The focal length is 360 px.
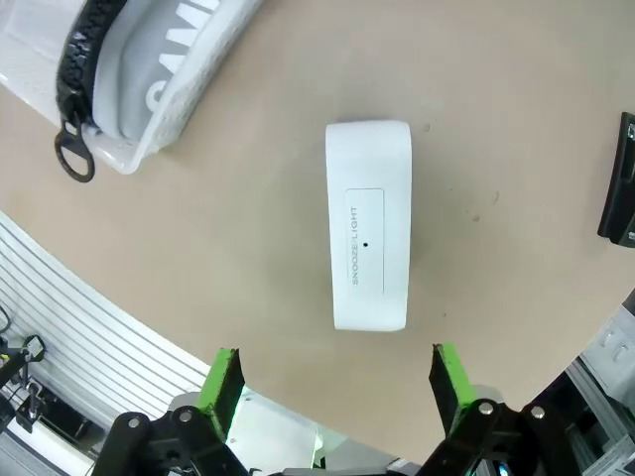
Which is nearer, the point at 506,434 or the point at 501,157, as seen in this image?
the point at 506,434

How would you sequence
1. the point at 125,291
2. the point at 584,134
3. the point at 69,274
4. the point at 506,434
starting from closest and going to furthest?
the point at 506,434, the point at 584,134, the point at 125,291, the point at 69,274

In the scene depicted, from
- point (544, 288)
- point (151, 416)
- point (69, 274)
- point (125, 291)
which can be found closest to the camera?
point (544, 288)

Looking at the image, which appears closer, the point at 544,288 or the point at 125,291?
the point at 544,288

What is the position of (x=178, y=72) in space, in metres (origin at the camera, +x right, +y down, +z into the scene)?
(-0.076, -0.094, 0.169)

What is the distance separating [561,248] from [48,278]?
0.713m

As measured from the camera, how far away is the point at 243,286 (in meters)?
0.303

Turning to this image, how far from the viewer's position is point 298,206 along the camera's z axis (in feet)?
0.897

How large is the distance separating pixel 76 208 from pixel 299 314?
23.5 cm

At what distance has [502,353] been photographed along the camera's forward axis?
1.040ft

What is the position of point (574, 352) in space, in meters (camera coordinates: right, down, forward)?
(0.287, 0.120, 0.315)

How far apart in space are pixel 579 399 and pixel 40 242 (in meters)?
1.607

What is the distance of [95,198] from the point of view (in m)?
0.282

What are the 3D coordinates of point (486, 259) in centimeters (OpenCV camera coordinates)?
(14.2, 1.2, 28.0)

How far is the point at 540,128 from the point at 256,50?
0.745 ft

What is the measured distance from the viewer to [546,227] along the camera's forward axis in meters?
0.266

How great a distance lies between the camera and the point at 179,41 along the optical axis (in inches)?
7.39

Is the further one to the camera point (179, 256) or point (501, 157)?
point (179, 256)

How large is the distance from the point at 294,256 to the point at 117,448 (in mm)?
215

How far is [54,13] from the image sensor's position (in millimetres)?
217

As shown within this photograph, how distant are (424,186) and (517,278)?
12.4cm

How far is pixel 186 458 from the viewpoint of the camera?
0.098m

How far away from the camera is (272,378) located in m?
0.343
